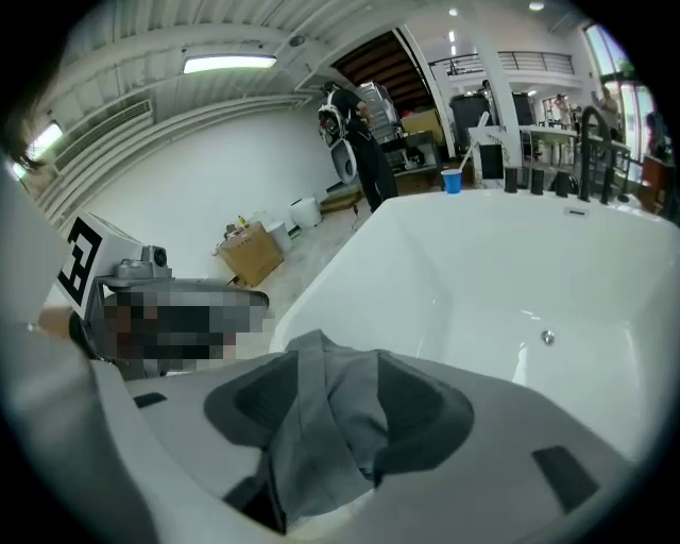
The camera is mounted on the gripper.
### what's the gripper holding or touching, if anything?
looks like a grey cloth

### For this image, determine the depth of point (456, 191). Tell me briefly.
Point (456, 191) sits about 0.443 meters away.

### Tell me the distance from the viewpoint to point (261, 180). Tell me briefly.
Estimated at 2.377 meters.

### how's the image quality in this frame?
It's a bit soft, with strong fisheye distortion, dark corners and bright windows at the right.

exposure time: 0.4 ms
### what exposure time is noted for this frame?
The noted exposure time is 0.4 ms.

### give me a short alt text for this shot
Fisheye wrist view of a gripper beside a white bathtub in a large workshop-like room.

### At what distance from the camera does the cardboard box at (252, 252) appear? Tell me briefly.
Estimated at 1.789 meters.

